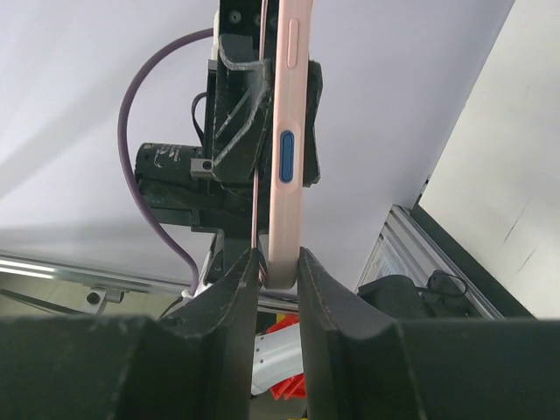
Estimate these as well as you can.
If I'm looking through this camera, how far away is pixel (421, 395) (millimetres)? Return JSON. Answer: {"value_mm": 31}
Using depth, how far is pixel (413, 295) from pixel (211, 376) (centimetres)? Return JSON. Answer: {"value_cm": 40.2}
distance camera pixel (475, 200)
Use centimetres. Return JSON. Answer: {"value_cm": 49.1}
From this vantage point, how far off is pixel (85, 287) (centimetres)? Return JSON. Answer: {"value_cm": 72.6}
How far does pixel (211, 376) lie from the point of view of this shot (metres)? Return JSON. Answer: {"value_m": 0.060}
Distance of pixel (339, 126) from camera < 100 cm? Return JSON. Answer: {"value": true}
